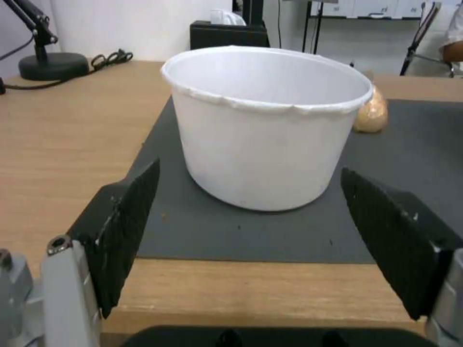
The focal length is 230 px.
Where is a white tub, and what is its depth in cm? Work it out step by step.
Location: (248, 170)
Opposite edges: (175, 113), (345, 143)
Size in pixels = √((345 − 175)² + (143 − 113)²) = 173 px
Physical size ≈ 17.5 cm
Distance from the camera = focal length × physical size / size in pixels = 230 × 17.5 / 173 = 23.3 cm
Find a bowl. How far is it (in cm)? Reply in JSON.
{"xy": [265, 130], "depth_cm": 19.3}
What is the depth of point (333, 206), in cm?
26.0
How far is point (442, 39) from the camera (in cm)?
179.4
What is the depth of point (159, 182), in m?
0.278
